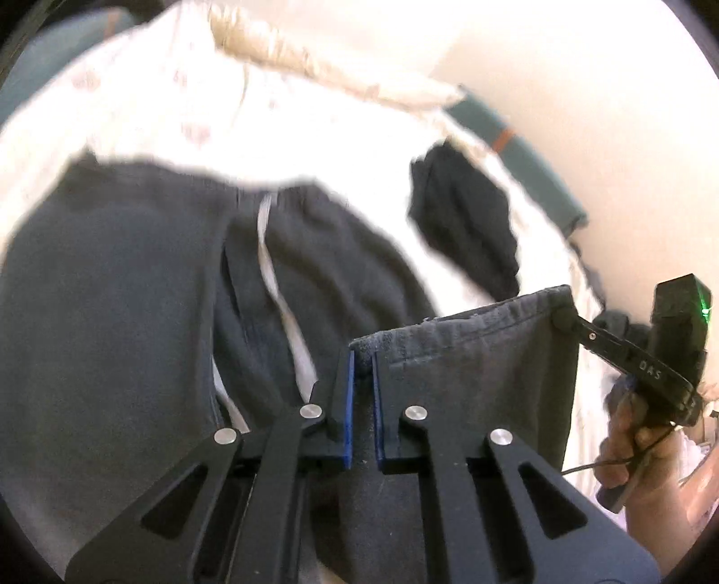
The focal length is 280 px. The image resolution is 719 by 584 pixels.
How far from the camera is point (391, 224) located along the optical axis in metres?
0.407

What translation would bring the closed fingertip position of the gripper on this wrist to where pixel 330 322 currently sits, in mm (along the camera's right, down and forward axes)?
(-27, -3, 120)

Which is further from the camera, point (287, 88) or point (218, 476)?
point (287, 88)

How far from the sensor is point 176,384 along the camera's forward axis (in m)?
0.153

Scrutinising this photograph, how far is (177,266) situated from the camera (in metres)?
0.196

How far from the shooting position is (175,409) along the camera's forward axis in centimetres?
14.3

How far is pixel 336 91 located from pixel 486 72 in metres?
0.926

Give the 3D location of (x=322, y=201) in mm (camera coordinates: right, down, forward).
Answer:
(-46, -108, 332)

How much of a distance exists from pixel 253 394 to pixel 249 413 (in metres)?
0.015

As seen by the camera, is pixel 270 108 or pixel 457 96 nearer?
pixel 270 108

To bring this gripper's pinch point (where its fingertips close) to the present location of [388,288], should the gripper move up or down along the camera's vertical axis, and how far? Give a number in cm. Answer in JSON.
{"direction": "up", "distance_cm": 3.4}

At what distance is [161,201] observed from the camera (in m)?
0.212

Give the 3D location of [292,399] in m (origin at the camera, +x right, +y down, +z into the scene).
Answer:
(-0.053, 0.087, 0.201)

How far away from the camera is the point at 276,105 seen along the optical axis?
0.464 m

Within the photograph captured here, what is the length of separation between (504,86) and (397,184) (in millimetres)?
1074

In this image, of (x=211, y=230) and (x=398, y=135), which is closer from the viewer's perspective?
(x=211, y=230)

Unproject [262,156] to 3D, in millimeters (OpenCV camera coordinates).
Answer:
(-142, -192, 356)

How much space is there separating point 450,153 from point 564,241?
0.482 m

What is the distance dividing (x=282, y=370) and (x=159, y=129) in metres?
0.379

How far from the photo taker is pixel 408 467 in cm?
6.7

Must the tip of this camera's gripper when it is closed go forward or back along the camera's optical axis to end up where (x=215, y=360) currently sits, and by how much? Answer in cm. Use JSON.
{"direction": "forward", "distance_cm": 5.1}

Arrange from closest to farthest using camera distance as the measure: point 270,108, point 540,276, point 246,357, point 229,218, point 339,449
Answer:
point 339,449 → point 246,357 → point 229,218 → point 270,108 → point 540,276

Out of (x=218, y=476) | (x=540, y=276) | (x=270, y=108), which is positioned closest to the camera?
(x=218, y=476)

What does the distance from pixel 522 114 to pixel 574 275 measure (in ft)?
2.530

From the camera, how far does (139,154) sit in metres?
0.240

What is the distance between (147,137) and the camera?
10.07 inches

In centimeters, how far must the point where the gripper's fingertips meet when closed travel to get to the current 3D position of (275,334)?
11.6
